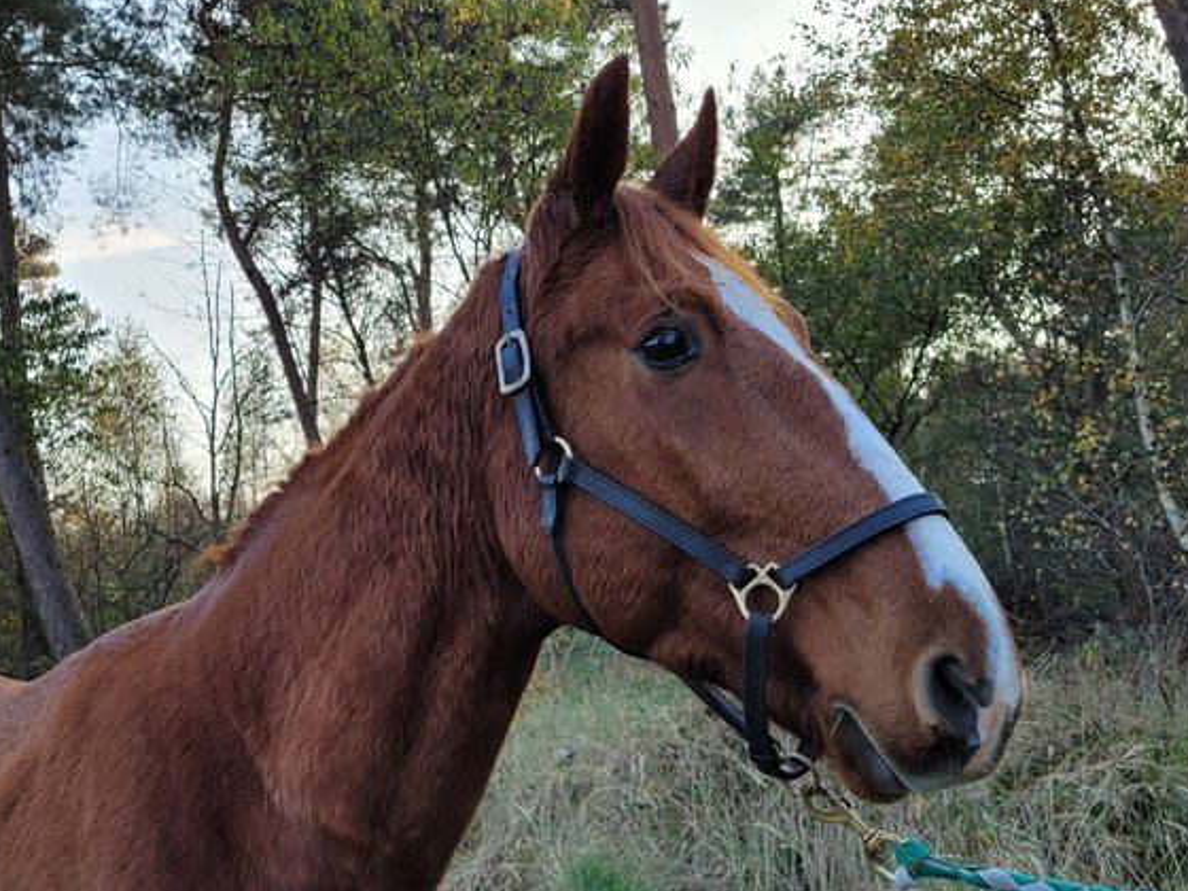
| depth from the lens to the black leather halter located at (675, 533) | 1.25 metres |
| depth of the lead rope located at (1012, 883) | 1.27 metres |
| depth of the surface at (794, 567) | 1.19 metres |
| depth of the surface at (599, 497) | 1.27 metres |
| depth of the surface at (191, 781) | 1.33 metres |
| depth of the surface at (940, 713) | 1.14 metres |
